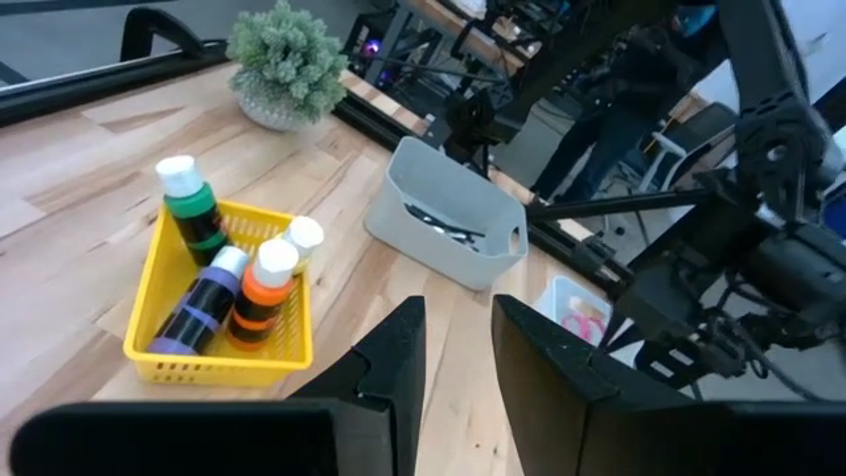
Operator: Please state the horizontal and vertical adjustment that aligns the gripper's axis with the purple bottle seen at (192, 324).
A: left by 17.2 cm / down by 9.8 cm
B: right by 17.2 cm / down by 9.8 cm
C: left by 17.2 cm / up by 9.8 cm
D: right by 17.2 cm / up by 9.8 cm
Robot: A
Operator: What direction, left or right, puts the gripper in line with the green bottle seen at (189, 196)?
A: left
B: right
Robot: A
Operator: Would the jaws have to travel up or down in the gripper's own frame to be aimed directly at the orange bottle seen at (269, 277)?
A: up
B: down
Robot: B
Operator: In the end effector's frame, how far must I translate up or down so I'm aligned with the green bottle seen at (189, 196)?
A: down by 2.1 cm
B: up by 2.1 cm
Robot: A
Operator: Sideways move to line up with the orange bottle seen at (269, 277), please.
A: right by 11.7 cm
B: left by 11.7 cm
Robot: B
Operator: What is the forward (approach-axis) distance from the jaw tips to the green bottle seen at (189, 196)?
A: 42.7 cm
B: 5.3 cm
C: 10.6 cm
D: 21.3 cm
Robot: D
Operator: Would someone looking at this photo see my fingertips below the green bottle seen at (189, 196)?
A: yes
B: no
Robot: A
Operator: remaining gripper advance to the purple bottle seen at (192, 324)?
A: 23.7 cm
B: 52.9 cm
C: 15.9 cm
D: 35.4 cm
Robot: C
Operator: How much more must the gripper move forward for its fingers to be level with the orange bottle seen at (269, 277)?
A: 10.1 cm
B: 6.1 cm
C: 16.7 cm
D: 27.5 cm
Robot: C
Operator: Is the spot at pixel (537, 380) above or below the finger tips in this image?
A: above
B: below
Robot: B
